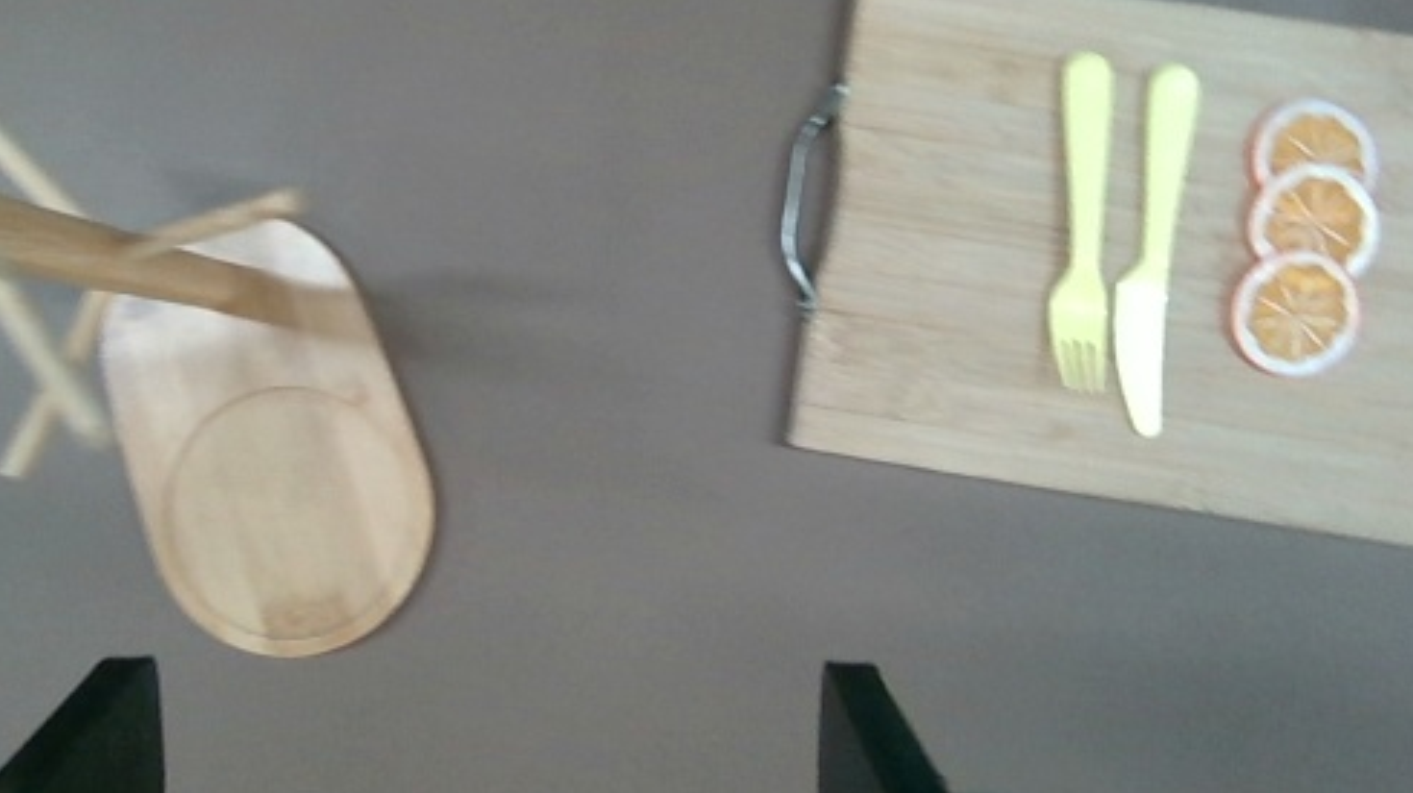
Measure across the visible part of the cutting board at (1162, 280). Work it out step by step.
Actual size ~ 23.4 cm
Endpoints: (1129, 497), (1204, 6)
Apparent size = sqrt((1204 - 1129)**2 + (497 - 6)**2) = 497 px
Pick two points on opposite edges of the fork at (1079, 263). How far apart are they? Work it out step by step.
Actual size ~ 15.8 cm
Endpoints: (1078, 390), (1083, 53)
Apparent size = sqrt((1083 - 1078)**2 + (390 - 53)**2) = 337 px
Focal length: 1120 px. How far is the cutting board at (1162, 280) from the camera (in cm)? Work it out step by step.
Distance = focal length * actual size / apparent size = 1120 * 23.4 / 497 = 52.7 cm
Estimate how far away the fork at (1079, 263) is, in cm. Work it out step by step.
Distance = focal length * actual size / apparent size = 1120 * 15.8 / 337 = 52.5 cm
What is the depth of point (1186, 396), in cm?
51.5
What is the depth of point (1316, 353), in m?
0.511
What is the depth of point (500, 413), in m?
0.543
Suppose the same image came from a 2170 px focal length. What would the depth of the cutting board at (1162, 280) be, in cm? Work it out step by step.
Distance = focal length * actual size / apparent size = 2170 * 23.4 / 497 = 102.2 cm
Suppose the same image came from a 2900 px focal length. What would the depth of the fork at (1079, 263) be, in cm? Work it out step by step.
Distance = focal length * actual size / apparent size = 2900 * 15.8 / 337 = 136.0 cm
